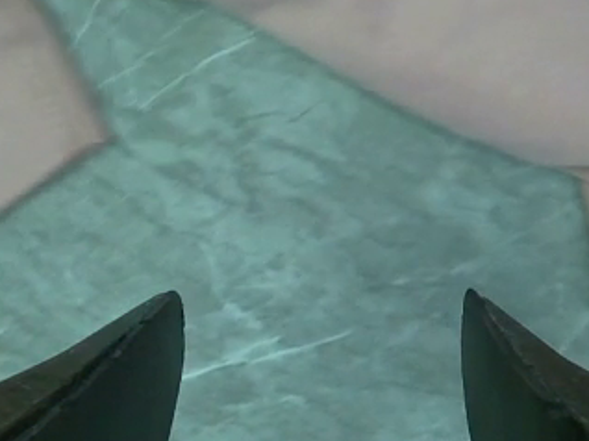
Query: am i right that the surface at x=458, y=112 is further from camera than the surface at x=0, y=391
Format: JSON
Result: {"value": true}
Query: If you stretched a string from the surface at x=245, y=178 straight to the surface at x=0, y=391, how long would it be, in inches? Format: JSON
Result: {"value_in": 4.7}
Query: Is the separation between the surface at x=54, y=62 and the camera under 10 inches? Format: JSON
Result: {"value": true}
Query: I want to know how far the surface at x=10, y=232 is from the camera. Answer in inches. Format: JSON
Result: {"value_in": 8.3}
Query: Give the depth of the surface at x=210, y=139 relative to the camera. Answer in inches. Format: JSON
Result: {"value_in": 8.0}
Query: Estimate how far from the lens the surface at x=238, y=17 is. Answer in inches. Format: JSON
Result: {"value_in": 7.5}
Query: Let me know the depth of the surface at x=245, y=178. Answer in inches. Format: JSON
Result: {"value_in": 8.2}
